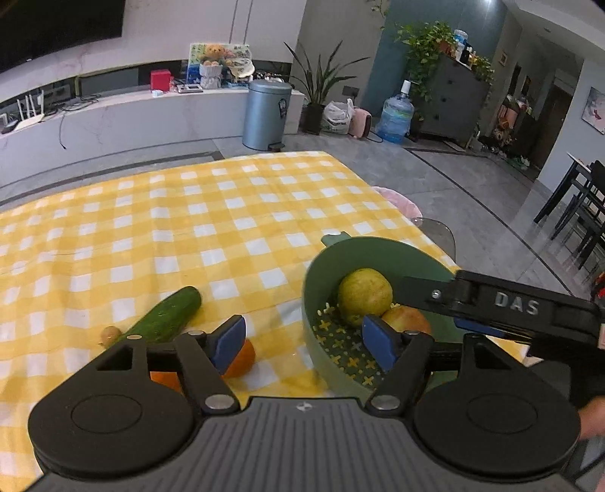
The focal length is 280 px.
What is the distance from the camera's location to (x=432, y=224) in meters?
0.777

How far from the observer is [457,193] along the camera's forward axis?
1783mm

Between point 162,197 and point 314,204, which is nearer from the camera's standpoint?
point 162,197

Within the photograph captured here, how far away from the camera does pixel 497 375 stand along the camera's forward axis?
61 millimetres

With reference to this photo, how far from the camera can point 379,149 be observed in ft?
6.659

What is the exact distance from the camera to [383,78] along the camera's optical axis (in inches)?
83.23

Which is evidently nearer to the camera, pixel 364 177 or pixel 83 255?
pixel 83 255

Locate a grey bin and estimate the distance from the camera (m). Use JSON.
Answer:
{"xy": [267, 114], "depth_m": 1.432}

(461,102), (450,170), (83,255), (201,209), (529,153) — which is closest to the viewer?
(83,255)

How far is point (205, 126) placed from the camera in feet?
4.900

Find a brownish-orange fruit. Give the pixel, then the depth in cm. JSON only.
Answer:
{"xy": [407, 319], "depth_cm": 27.3}

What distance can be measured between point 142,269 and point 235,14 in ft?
5.936

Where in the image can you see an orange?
(240, 354)

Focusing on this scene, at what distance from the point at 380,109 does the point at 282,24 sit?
128.1 cm

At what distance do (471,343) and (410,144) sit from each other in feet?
8.888

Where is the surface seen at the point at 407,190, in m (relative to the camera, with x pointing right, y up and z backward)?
(0.626, 0.372, -1.599)

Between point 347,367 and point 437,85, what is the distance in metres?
2.790

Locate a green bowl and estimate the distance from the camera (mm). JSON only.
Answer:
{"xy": [382, 252], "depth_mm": 321}

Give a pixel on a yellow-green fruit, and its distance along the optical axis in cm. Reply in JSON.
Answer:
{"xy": [364, 296], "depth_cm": 28.3}

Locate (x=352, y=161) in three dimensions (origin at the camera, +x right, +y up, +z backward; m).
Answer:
(0.311, 0.588, -1.744)

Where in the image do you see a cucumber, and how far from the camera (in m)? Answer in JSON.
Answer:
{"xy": [166, 318], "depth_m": 0.241}

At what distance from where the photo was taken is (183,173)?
1.596ft

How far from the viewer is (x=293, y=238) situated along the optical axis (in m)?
0.409
